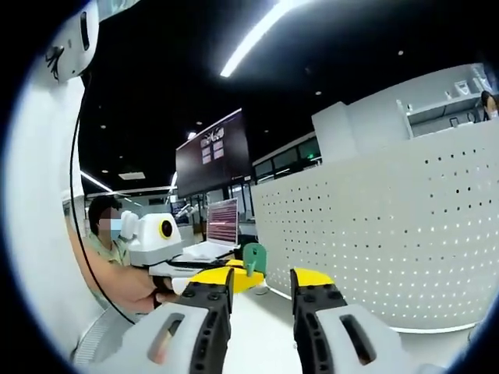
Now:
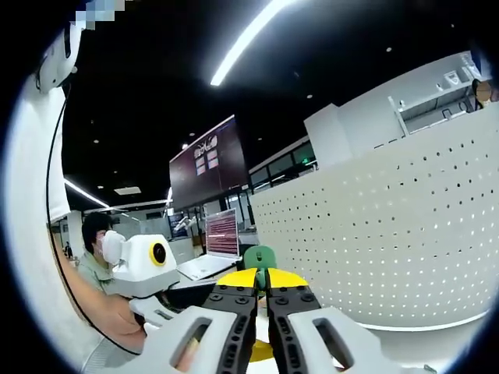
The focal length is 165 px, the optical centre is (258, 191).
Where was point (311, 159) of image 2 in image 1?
[316, 155]
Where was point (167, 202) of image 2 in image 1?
[170, 189]
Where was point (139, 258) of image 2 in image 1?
[149, 232]
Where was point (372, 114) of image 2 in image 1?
[379, 116]
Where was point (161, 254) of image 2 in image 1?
[168, 229]
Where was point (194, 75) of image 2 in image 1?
[204, 66]
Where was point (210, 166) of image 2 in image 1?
[216, 156]
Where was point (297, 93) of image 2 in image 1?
[306, 89]
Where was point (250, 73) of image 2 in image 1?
[260, 66]
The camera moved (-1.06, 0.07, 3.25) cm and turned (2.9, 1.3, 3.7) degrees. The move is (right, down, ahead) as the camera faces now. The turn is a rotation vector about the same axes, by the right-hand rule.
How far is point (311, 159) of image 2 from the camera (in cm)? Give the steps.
Match in image 1: (316, 155)
Lens distortion: small
Without the rotation = (316, 155) rotated by (-2.9, -1.3, -3.7) degrees = (309, 160)
Shift in x = 309 - 311 = -2 px, too small to triangulate
Estimated depth ≈ 362.9 cm
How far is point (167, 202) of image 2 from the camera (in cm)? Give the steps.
Match in image 1: (170, 189)
Lens distortion: too large to triangulate
Estimated depth ≈ 499.5 cm
